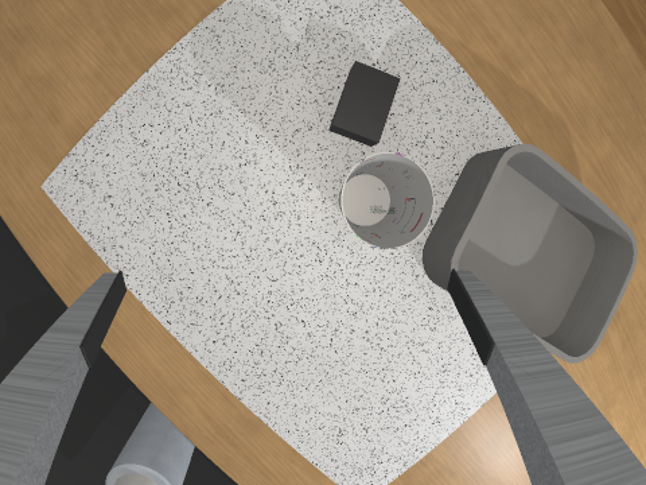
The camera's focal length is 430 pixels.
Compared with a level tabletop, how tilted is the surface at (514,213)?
0 degrees
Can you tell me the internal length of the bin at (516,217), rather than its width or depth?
20 centimeters
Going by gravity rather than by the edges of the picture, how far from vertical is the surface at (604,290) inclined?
0 degrees
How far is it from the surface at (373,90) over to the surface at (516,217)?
21 centimeters
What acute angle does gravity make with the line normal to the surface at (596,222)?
90 degrees
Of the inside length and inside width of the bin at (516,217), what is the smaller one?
14 centimeters
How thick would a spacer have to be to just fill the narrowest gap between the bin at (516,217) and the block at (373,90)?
10 centimeters
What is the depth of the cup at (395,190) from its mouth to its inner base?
9 centimeters
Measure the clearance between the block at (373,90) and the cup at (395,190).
2 centimeters
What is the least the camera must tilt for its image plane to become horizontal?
8 degrees
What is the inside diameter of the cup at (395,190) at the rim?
7 centimeters
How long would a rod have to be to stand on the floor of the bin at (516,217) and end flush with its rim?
7 centimeters
